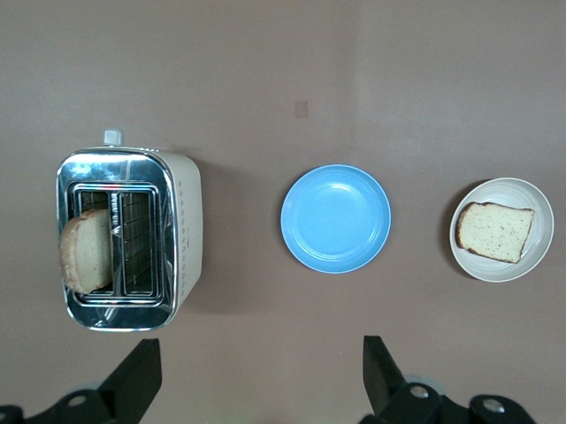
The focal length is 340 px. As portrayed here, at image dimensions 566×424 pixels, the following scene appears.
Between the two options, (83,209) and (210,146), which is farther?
(210,146)

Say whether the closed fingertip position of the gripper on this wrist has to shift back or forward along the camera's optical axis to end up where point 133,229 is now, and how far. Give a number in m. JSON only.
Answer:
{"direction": "forward", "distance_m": 0.292}

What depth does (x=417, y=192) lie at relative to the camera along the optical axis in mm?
634

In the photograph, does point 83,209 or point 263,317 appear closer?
point 83,209

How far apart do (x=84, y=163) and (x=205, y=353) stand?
1.383 feet

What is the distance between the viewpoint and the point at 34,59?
1.882ft

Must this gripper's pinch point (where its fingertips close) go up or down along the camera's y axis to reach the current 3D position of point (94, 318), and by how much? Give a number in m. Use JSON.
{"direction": "down", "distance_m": 0.076}

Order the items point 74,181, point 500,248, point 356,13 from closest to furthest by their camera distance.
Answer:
point 74,181 < point 356,13 < point 500,248

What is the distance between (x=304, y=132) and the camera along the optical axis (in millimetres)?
610

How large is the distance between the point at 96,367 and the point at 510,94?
3.053 ft

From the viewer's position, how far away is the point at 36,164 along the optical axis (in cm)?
59.8

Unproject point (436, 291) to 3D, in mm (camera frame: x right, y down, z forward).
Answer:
(293, 147, 664)

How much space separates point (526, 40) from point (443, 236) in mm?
376

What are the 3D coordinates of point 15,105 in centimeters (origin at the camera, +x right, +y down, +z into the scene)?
(-46.4, -18.9, 58.3)

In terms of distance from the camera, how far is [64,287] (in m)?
0.449

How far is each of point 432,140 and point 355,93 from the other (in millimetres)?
164

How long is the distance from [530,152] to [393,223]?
0.285 metres

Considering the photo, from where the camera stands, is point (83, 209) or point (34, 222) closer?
point (83, 209)

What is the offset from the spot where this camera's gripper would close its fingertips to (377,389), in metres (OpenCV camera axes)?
(0.044, 0.002, -0.038)

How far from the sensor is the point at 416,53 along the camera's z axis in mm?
598

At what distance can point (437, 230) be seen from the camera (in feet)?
2.120

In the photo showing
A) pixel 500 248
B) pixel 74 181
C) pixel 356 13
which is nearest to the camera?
pixel 74 181

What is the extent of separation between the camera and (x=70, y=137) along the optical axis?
594mm

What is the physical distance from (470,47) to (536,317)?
539 mm

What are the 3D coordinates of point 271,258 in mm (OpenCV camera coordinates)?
(-28, 80, 641)

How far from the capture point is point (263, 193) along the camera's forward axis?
24.52 inches

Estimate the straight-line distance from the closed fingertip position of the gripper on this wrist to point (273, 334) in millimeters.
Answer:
527
